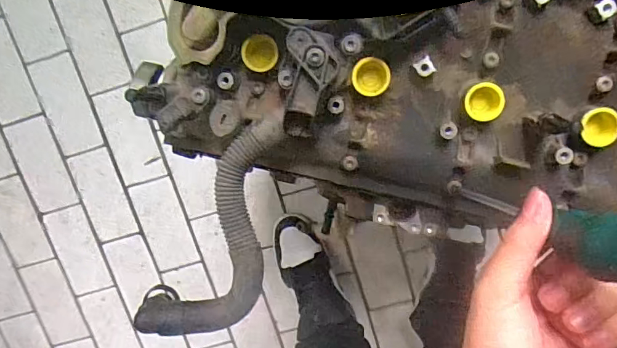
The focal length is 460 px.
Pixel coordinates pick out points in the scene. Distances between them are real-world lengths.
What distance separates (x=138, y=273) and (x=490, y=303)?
3.031 ft

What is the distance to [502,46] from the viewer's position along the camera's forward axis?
14.08 inches

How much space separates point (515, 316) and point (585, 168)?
180 millimetres

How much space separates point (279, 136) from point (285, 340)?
0.810 meters

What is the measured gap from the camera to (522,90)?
358mm

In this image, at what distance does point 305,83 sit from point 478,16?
0.474 feet

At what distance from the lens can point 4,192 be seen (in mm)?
1028

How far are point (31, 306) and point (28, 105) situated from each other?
1.528 feet

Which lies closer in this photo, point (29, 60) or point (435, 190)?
point (435, 190)

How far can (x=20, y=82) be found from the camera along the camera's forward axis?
100.7 cm

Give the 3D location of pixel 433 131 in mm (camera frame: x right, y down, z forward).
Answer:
(100, -34, 371)

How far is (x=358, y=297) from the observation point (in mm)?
1002

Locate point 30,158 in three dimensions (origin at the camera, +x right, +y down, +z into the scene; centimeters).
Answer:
(-61.4, -3.5, 101.9)

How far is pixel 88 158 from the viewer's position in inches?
38.37

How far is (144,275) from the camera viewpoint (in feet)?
3.375

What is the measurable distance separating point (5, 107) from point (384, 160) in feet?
3.169

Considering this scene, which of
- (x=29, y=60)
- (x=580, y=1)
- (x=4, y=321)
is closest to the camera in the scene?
(x=580, y=1)

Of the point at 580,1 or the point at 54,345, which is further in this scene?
the point at 54,345

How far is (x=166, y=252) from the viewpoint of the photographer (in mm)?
1036

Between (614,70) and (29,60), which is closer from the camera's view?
(614,70)

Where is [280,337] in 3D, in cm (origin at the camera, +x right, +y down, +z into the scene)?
(-6.3, 36.7, 103.9)

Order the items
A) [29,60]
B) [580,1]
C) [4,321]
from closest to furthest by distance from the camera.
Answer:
[580,1] → [29,60] → [4,321]

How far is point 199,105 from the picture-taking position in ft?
1.166
